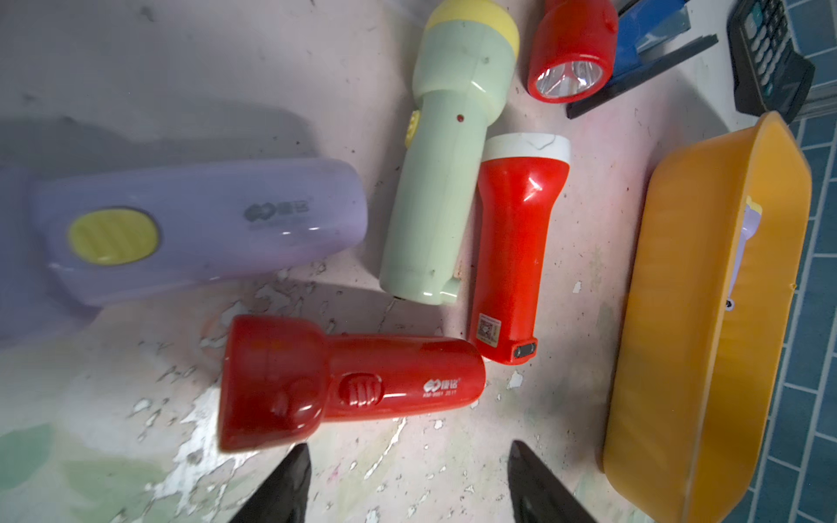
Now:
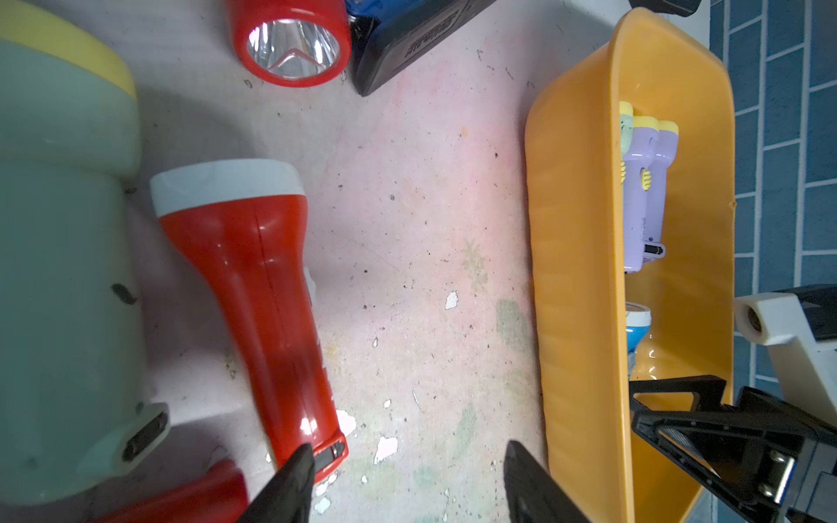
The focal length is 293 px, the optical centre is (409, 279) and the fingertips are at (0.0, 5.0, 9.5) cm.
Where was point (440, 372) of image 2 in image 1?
[557, 339]
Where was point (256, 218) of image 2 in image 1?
[557, 175]
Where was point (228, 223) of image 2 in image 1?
[545, 173]
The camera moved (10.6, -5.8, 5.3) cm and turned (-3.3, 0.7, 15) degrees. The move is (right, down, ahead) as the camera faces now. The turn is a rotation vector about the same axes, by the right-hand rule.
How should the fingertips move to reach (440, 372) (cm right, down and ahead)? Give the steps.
Same point in image 1: (557, 339)
Lens distortion: small
Without the rotation = (557, 339) rotated by (3.3, -0.7, -15) degrees = (560, 282)
Disparity in x = 560 − 440 = 120 px
Pixels from centre = 560 − 409 = 151 px
Depth = (focal length × move right − pixels from centre × move ahead) ÷ disparity = (293 × 10.6 − 151 × 5.3) ÷ 120 = (3105.8 − 800.3) ÷ 120 = 2305.5 ÷ 120 = 19.2 cm
Right of the camera ≈ 2.0 cm
Down from the camera ≈ 5.7 cm
From the fingertips = (right, down, depth) − fingertips = (2.0, 5.7, 19.2) − (0.0, 5.0, 9.5) = (2.0, 0.7, 9.7) cm
Between the fingers? no
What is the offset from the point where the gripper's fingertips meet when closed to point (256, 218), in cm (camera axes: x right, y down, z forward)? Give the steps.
Same point in image 1: (557, 175)
Lens distortion: small
Without the rotation = (557, 175) rotated by (3.3, -0.7, -15) degrees = (522, 121)
Disparity in x = 522 − 256 = 266 px
Pixels from centre = 522 − 409 = 113 px
Depth = (focal length × move right − pixels from centre × move ahead) ÷ disparity = (293 × 10.6 − 113 × 5.3) ÷ 266 = (3105.8 − 598.9) ÷ 266 = 2506.9 ÷ 266 = 9.4 cm
Right of the camera ≈ -4.9 cm
Down from the camera ≈ -1.8 cm
From the fingertips = (right, down, depth) − fingertips = (-4.9, -1.8, 9.4) − (0.0, 5.0, 9.5) = (-4.9, -6.8, -0.1) cm
Between the fingers? no
